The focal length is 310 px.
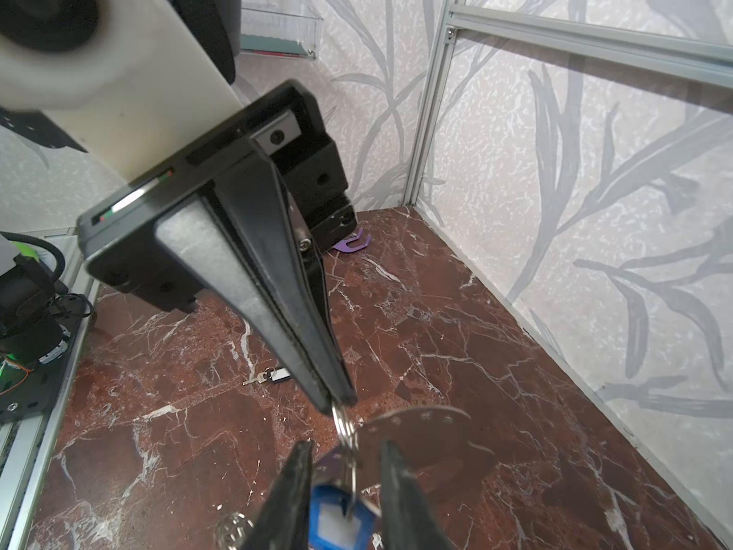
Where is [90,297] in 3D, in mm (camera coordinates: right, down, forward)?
(-476, 36, 496)

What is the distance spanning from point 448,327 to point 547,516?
0.26 m

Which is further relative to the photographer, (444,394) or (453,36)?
(453,36)

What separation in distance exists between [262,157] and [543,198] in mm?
573

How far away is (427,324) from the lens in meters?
0.56

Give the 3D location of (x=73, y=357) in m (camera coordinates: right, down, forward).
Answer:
(-0.426, 0.112, 0.414)

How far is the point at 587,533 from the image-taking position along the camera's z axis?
1.196ft

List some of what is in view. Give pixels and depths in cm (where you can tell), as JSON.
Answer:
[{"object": "blue tag", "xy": [337, 519], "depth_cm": 9.1}, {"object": "keyring", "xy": [418, 429]}]

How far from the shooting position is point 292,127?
123mm

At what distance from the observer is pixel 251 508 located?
1.072ft

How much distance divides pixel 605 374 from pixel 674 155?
297 millimetres

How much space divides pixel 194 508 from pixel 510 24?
779mm

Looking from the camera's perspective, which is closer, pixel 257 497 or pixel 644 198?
pixel 257 497

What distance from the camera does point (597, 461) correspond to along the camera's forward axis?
1.399ft

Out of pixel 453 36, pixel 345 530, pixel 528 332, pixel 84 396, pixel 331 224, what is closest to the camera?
pixel 345 530

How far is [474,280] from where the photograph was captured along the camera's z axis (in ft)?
2.17

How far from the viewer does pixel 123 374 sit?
1.340 ft

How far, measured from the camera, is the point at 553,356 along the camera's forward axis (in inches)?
22.11
